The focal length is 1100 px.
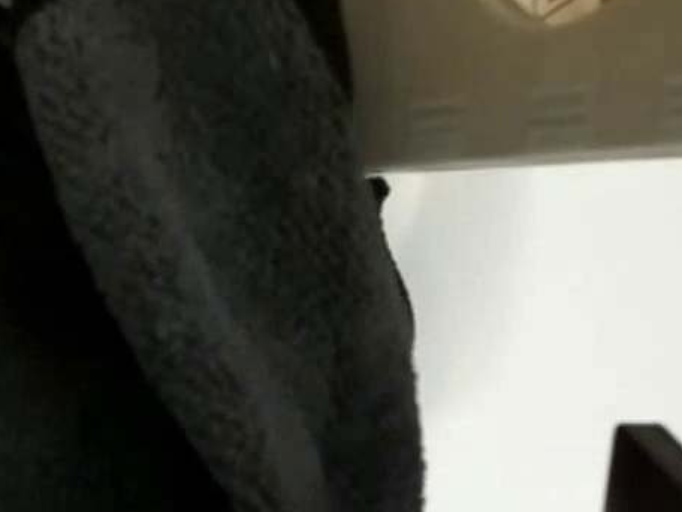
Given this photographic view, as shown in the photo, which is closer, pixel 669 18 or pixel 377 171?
pixel 669 18

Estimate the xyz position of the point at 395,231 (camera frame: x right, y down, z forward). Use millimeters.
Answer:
(14, -6, 299)

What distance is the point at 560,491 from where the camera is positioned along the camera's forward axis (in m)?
0.38

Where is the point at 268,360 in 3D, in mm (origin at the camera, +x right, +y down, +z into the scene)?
(-11, 15, 162)

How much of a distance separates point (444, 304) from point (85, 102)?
0.625 feet

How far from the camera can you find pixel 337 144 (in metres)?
0.17

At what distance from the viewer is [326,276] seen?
6.48 inches

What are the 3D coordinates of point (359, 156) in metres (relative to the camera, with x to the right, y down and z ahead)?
(0.002, -0.015, 0.168)

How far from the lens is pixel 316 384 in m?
0.17

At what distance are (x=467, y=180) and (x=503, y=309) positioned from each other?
45mm

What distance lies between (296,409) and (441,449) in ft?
0.54

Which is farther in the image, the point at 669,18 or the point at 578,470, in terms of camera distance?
the point at 578,470

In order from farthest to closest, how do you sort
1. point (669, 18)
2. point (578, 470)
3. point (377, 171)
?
1. point (578, 470)
2. point (377, 171)
3. point (669, 18)

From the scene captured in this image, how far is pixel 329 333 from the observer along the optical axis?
165 millimetres

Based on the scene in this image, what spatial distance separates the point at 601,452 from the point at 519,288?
3.49 inches

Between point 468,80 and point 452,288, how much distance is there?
0.16 metres

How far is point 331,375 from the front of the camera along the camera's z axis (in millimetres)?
166

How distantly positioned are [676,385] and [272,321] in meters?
0.33

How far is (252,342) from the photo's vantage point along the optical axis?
0.16 metres

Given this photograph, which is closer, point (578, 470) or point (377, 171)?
point (377, 171)

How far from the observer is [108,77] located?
0.15 m

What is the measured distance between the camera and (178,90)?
0.16 metres

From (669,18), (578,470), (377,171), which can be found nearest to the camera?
(669,18)
